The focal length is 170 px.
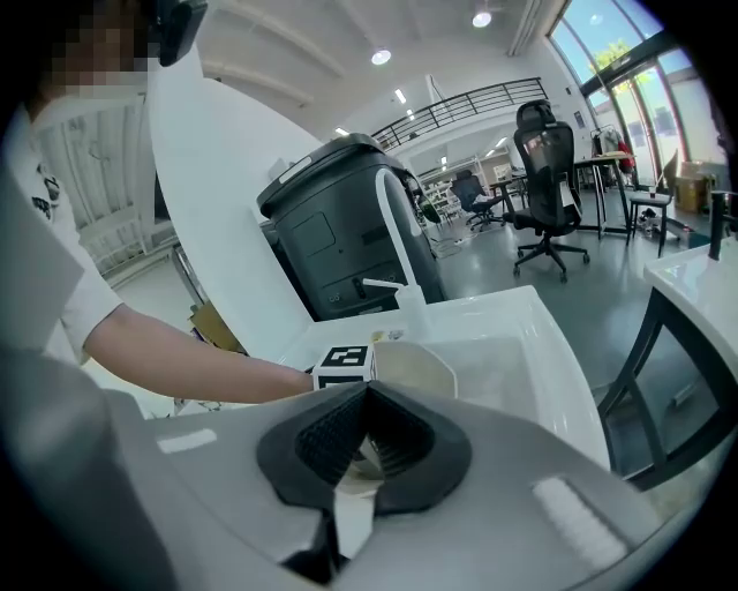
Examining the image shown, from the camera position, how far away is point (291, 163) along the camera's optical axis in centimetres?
149.2

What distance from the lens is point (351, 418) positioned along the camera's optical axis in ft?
0.272

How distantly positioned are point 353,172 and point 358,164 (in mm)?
30

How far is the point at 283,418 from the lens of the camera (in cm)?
6.1

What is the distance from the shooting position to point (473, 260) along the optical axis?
1.778 meters

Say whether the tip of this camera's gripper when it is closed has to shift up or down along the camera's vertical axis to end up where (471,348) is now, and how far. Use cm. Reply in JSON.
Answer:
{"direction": "down", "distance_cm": 4.6}

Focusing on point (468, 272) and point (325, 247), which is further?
point (468, 272)

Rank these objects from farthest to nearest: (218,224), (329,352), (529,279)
(529,279) > (218,224) > (329,352)

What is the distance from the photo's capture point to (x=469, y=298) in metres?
0.367

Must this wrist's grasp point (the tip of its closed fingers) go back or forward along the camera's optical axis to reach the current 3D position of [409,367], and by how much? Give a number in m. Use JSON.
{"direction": "forward", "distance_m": 0.247}

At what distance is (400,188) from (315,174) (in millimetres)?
284

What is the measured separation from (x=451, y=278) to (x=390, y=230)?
5.317ft

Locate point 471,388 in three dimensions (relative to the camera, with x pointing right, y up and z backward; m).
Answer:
(0.189, -0.170, -0.274)

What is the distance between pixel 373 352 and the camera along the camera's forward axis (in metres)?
0.215

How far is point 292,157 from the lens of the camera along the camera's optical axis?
152.5 cm

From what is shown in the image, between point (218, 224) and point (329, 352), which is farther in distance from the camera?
point (218, 224)

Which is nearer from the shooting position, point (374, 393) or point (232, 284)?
point (374, 393)

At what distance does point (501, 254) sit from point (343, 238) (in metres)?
1.827

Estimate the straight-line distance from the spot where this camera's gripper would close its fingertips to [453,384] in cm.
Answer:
19.3

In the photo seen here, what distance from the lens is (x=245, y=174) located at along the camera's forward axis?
1.271 metres

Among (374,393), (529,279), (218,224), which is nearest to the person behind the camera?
(374,393)

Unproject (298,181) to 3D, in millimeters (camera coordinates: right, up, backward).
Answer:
(-220, 357, -463)

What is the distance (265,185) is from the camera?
145.3 centimetres

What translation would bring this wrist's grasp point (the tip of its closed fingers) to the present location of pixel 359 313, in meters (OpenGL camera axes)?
(-0.030, -0.011, -0.554)

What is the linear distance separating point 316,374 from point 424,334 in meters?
0.244

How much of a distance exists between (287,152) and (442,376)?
263.4 centimetres

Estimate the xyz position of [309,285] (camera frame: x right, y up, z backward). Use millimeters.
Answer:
(-233, 43, -665)
